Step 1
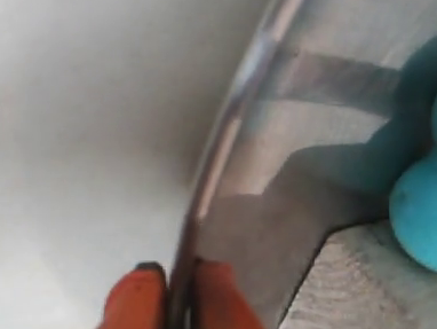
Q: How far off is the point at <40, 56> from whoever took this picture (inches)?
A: Roughly 4.6 inches.
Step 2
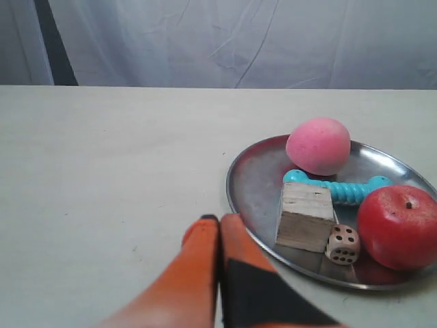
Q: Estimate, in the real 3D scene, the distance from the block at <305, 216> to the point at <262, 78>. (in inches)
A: Around 22.2 inches, point to point.
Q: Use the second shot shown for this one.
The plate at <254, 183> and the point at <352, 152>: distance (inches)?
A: approx 6.7 inches
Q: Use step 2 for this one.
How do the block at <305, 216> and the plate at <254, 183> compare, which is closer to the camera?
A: Pretty sure it's the block.
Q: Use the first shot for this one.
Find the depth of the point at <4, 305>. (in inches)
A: 5.8 inches.
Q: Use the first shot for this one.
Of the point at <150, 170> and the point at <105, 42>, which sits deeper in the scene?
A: That would be the point at <150, 170>.
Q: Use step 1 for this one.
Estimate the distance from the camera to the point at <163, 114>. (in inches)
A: Somewhere near 5.5 inches.
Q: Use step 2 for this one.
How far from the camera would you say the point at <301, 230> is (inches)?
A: About 13.3 inches from the camera.
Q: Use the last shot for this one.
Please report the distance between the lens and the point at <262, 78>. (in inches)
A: Estimated at 33.0 inches.
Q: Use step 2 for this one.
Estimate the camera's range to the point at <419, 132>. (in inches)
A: Close to 23.0 inches.
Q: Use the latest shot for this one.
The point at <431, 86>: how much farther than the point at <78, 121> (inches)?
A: 13.4 inches more distance.
